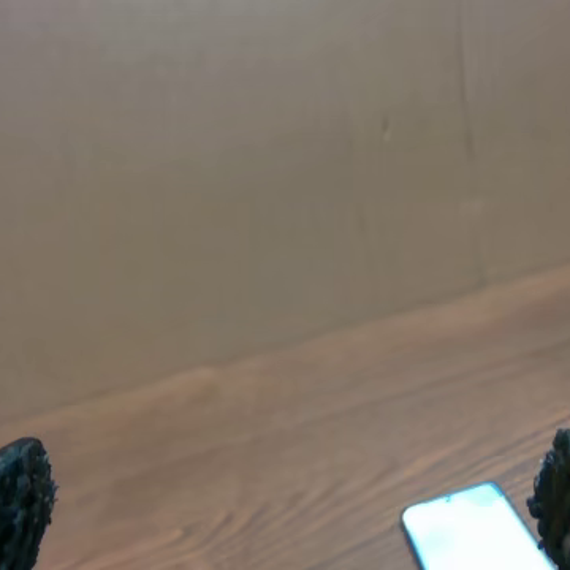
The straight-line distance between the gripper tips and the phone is 12.3 inches.
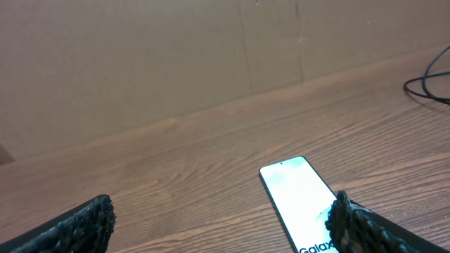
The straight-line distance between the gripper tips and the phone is 9.3 inches.
